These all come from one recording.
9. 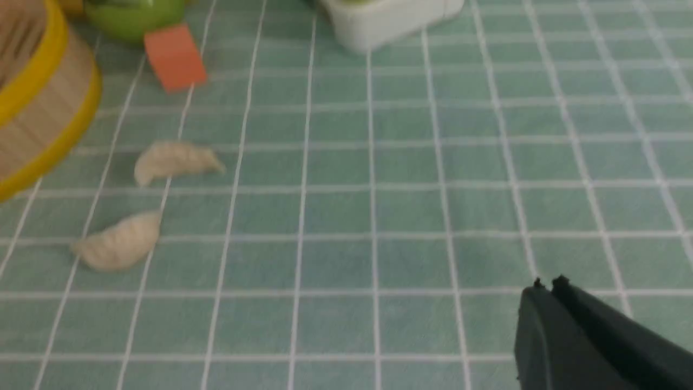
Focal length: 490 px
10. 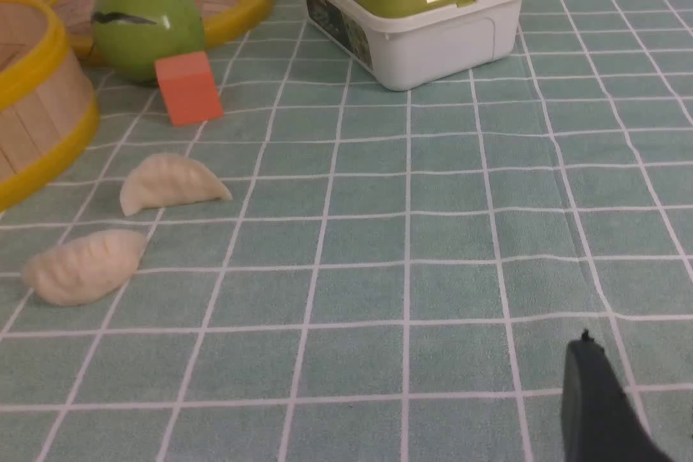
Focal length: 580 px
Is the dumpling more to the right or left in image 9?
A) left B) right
A
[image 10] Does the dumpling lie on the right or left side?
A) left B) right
A
